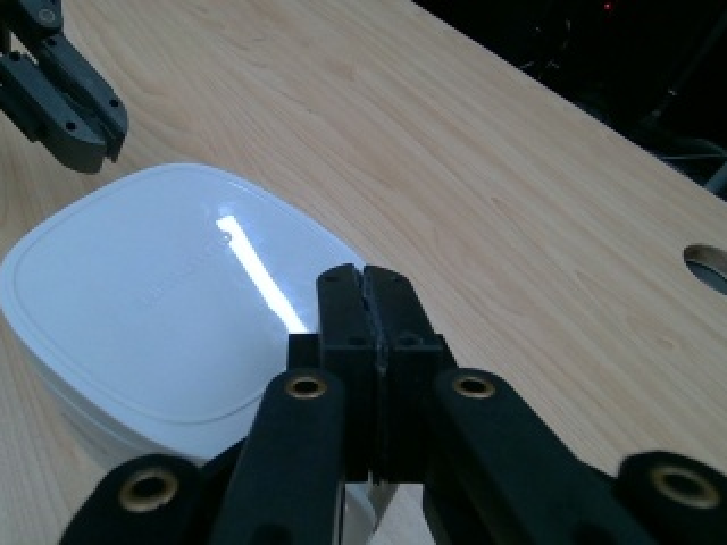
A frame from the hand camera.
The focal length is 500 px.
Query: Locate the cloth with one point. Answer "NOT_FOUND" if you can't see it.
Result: NOT_FOUND
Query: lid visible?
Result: yes
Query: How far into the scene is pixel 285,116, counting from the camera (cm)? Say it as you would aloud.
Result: thirty-eight centimetres
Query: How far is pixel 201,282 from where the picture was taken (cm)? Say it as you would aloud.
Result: twelve centimetres
